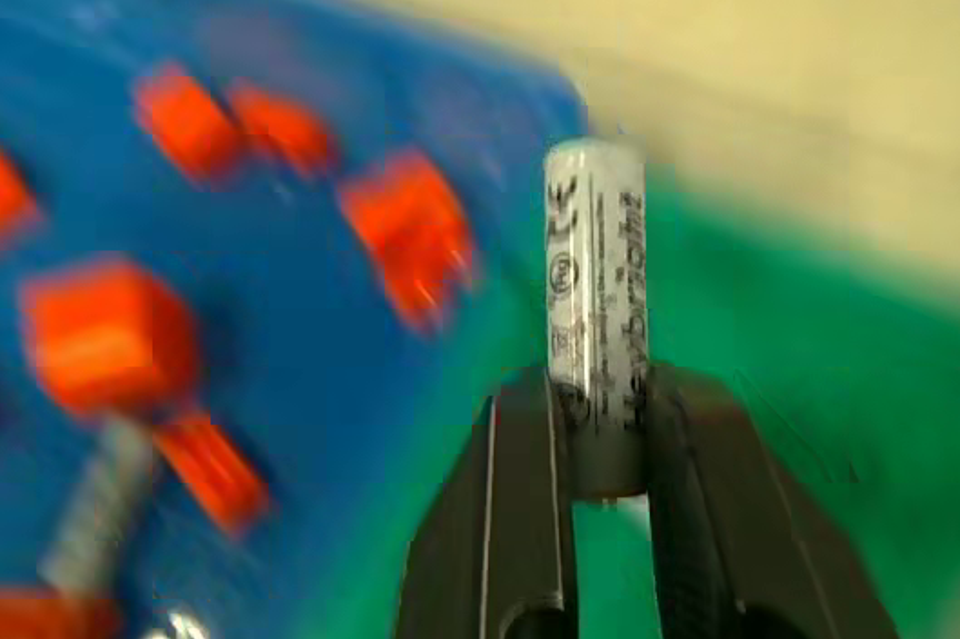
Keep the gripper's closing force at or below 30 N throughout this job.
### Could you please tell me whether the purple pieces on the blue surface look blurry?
They're blurry, but orange, not purple.

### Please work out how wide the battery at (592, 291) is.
1.3 cm

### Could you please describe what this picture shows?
A dark two-fingered gripper holds a white battery with printed text over a green surface, with blurry orange pieces and a grey cylinder on a blue surface to the left.

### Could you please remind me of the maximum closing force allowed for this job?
The maximum closing force allowed is 30 N.

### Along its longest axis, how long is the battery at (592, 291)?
4.9 cm

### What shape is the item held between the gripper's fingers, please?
It is a slim cylinder.

